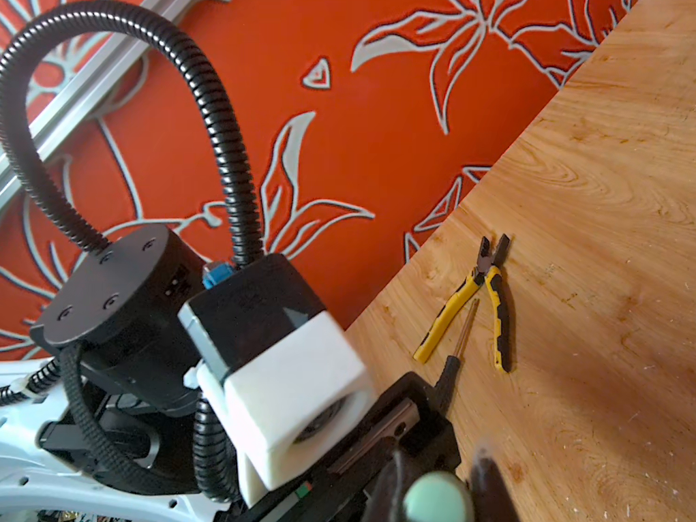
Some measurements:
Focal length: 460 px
What distance separates pixel (583, 114) from the camera (cm)? Number only. -> 56.3
From the camera's point of view, is pixel (29, 298) more than 33 cm away? Return a boolean. -> True
Less than 20 cm from the camera: is that where pixel (204, 515) is? Return a boolean. -> False
If I'm looking through this camera, how far away is pixel (148, 174) (cm)? Number only. -> 61.1
closer one? pixel (551, 20) / pixel (472, 277) -> pixel (472, 277)
